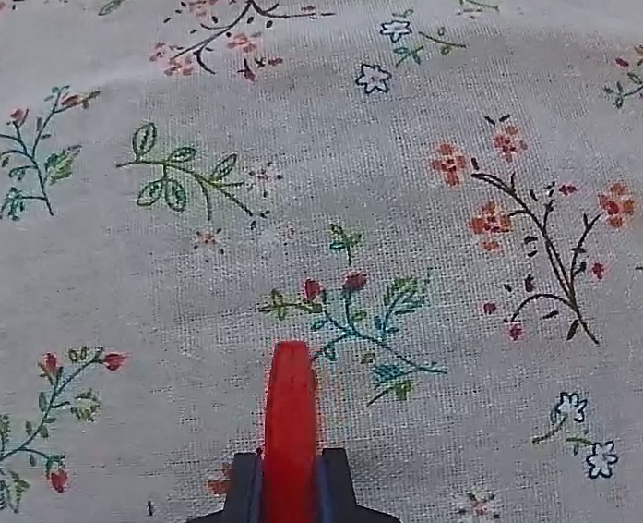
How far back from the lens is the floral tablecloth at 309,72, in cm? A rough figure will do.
15 cm

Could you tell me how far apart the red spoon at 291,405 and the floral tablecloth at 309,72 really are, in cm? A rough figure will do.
9 cm

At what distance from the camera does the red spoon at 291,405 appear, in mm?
120 mm

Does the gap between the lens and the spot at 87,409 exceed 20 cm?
nope

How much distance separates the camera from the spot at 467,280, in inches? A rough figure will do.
5 in

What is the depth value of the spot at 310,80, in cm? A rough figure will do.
15 cm

